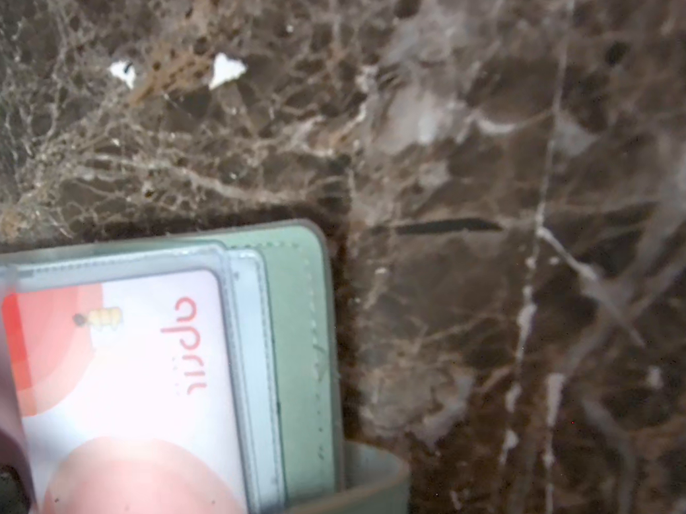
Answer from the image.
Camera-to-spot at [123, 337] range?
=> The spot at [123, 337] lies at roughly 89 mm from the camera.
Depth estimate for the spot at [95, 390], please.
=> The z-distance from the camera to the spot at [95, 390] is 91 mm.
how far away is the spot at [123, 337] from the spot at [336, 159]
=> The distance separating the spot at [336, 159] and the spot at [123, 337] is roughly 57 mm.
